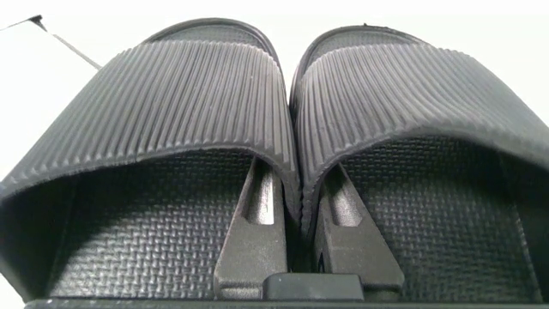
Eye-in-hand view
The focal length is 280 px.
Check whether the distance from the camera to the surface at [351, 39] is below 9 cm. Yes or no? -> No
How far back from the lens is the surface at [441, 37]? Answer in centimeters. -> About 45.4 cm
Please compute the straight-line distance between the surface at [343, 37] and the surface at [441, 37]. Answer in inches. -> About 16.4 in
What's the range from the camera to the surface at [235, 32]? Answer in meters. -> About 0.138 m
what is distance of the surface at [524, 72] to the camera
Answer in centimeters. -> About 41.5 cm
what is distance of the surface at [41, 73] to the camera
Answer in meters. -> About 1.492 m
